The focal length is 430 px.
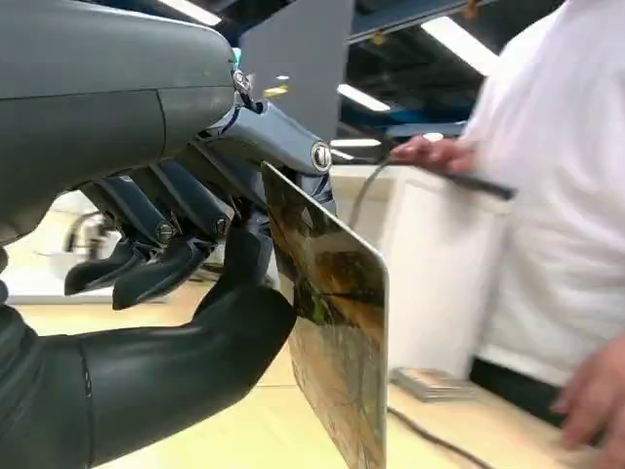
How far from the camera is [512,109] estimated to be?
0.641 meters

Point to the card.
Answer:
(333, 323)

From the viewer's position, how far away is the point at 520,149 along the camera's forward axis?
609mm

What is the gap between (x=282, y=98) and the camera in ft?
2.250

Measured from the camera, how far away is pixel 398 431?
1.214 feet

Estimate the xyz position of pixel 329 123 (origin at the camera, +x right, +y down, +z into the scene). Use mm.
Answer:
(23, -154, 594)

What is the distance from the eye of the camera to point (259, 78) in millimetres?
752

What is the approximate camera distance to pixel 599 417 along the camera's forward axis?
1.228 feet

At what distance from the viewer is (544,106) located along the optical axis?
1.949ft

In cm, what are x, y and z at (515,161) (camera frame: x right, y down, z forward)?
(28.3, -10.2, 61.2)

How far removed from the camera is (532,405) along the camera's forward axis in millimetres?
542
